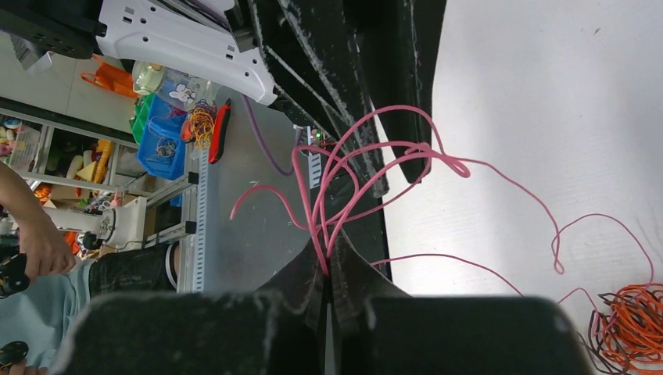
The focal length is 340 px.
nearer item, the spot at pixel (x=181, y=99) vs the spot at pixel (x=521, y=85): the spot at pixel (x=521, y=85)
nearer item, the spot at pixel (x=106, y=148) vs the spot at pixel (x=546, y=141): the spot at pixel (x=546, y=141)
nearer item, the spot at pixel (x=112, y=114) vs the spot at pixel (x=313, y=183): the spot at pixel (x=313, y=183)
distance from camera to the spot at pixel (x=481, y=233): 37.1 cm
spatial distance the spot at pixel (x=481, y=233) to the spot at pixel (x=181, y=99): 72.4 cm
